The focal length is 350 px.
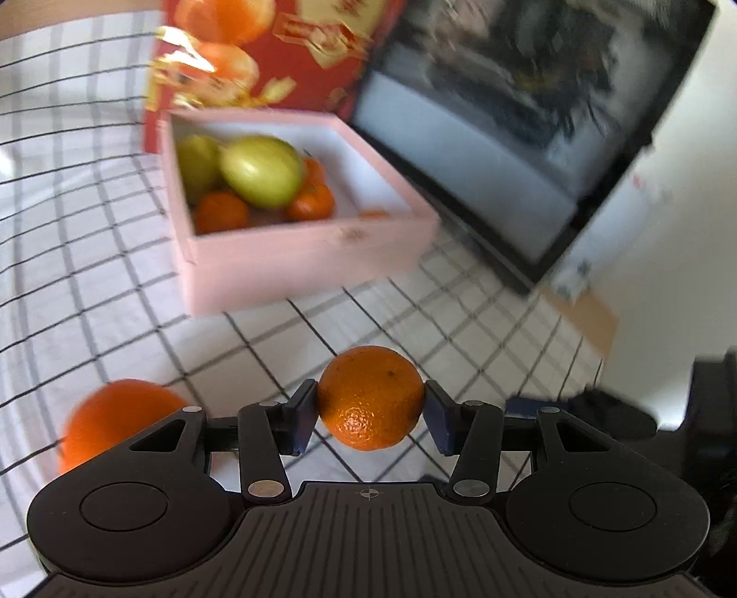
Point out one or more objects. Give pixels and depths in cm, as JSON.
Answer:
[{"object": "larger orange", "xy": [116, 415], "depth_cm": 10.2}, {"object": "mandarin", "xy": [371, 397], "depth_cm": 11.5}]

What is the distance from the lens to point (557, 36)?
25.2 cm

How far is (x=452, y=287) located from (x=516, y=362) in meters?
0.096

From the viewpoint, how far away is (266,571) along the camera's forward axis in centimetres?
3.8

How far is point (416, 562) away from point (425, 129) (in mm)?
420

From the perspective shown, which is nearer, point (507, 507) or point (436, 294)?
point (507, 507)

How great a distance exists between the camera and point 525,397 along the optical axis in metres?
0.243

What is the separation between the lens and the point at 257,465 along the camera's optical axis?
0.067 m

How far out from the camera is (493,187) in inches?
13.73

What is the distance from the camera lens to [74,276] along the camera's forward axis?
0.186 metres

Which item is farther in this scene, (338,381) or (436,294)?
(436,294)

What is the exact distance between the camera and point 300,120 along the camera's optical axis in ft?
1.104

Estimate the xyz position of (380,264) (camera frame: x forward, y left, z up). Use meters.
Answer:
(0.278, -0.009, 0.027)

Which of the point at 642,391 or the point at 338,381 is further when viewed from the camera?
the point at 642,391

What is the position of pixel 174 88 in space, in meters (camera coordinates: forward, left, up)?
(0.258, 0.191, 0.209)

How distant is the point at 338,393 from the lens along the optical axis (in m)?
0.118

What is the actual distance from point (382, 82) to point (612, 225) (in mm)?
375

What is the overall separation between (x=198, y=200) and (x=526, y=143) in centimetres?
32.6
